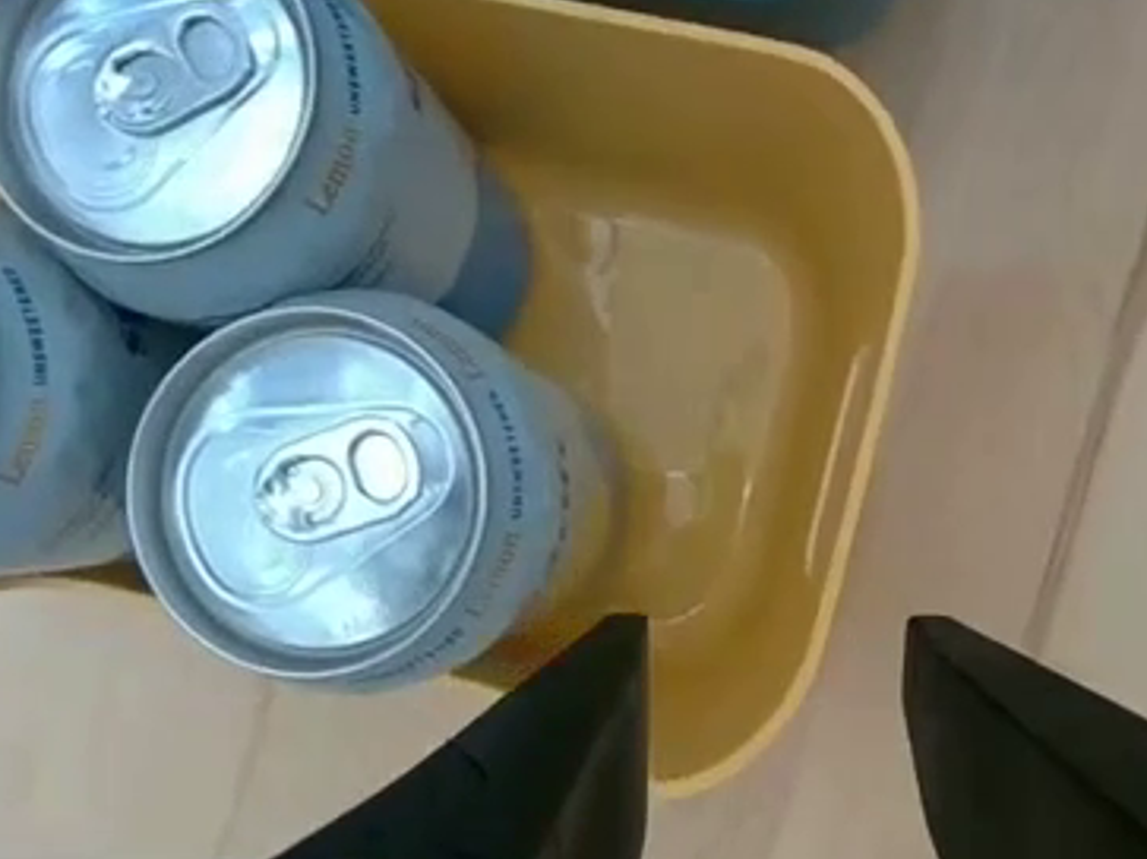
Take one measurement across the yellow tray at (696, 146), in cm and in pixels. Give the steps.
Actual span ≈ 13.9 cm
Edges: (597, 7), (786, 718)
Apparent span = √((786 - 597)² + (718 - 7)²) = 736 px
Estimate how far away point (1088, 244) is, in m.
0.264
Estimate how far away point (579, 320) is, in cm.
27.0
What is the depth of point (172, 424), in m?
0.155
